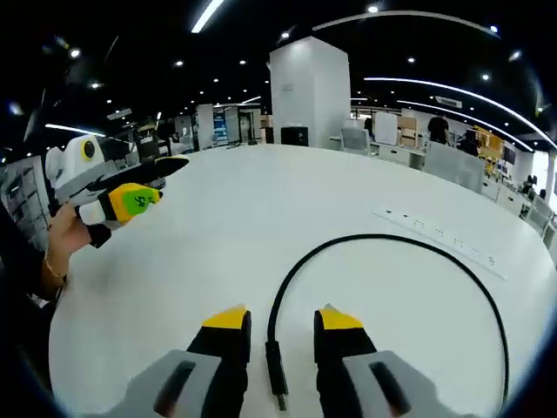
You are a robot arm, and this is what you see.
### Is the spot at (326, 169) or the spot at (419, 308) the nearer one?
spot at (419, 308)

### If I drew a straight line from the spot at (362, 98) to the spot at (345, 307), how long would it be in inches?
257.9

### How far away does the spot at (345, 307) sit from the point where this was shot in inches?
5.6

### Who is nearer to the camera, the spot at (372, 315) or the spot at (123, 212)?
spot at (123, 212)

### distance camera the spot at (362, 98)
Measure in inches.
180.4

